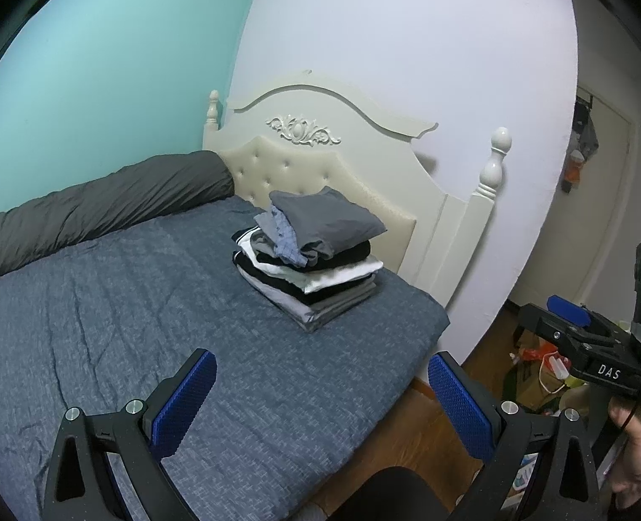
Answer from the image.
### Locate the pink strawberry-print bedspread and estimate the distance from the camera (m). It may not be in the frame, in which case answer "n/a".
n/a

